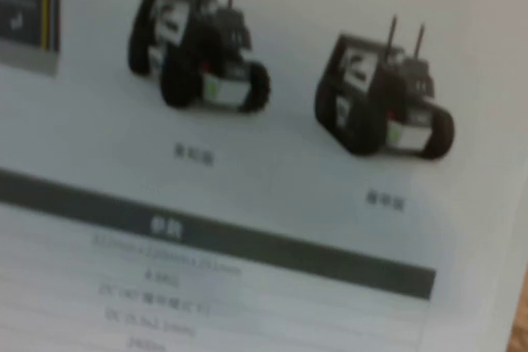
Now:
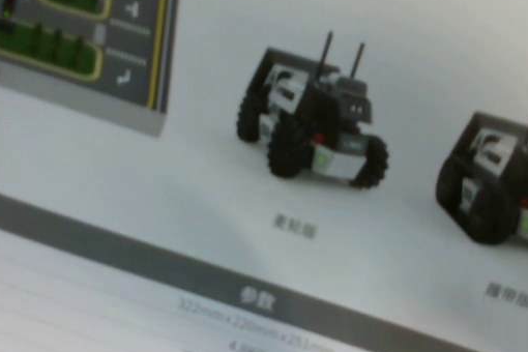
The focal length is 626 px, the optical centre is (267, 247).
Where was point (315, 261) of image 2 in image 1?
[214, 185]
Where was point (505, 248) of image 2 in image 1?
[378, 158]
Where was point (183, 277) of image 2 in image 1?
[91, 213]
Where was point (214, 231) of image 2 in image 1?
[116, 165]
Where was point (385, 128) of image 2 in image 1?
[264, 54]
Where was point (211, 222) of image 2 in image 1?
[112, 157]
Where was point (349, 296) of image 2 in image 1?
[248, 214]
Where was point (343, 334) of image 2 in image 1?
[246, 250]
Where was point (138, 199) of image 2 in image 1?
[38, 141]
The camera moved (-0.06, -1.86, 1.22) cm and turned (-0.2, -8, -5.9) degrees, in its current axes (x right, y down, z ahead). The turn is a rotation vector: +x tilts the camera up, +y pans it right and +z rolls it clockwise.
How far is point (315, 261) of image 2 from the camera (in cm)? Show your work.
Same point in image 1: (214, 185)
Lens distortion: small
Without the rotation = (214, 185) rotated by (0.2, 8, 5.9) degrees = (308, 182)
Disparity in y = 182 − 261 = -79 px
Pixels from centre = 182 − 247 = -65 px
Depth = (focal length × move down − pixels from centre × move ahead) ÷ disparity = (626 × (-1.86) − (-65) × 1.22) ÷ (-79) = (-1164.36 − (-79.3)) ÷ (-79) = -1085.06 ÷ (-79) = 13.7 cm
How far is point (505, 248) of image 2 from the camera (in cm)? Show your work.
Same point in image 1: (378, 158)
Lens distortion: small
Without the rotation = (378, 158) rotated by (0.2, 8, 5.9) degrees = (480, 169)
Disparity in y = 169 − 248 = -79 px
Pixels from centre = 169 − 247 = -78 px
Depth = (focal length × move down − pixels from centre × move ahead) ÷ disparity = (626 × (-1.86) − (-78) × 1.22) ÷ (-79) = (-1164.36 − (-95.16)) ÷ (-79) = -1069.2 ÷ (-79) = 13.5 cm
